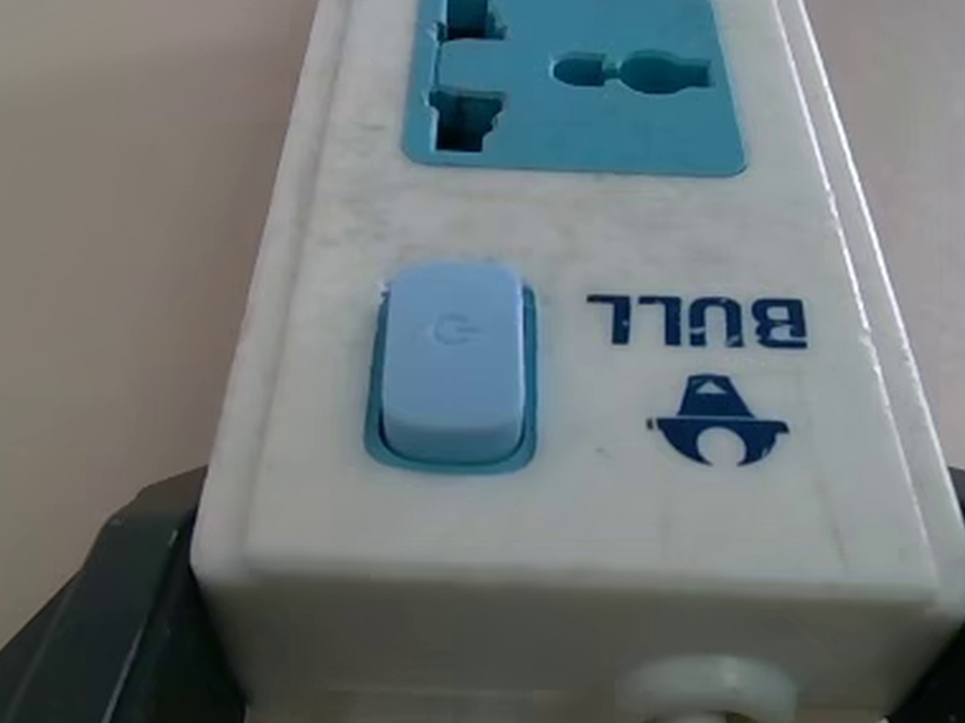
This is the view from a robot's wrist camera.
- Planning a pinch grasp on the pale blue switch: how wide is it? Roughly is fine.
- Approximately 11 mm
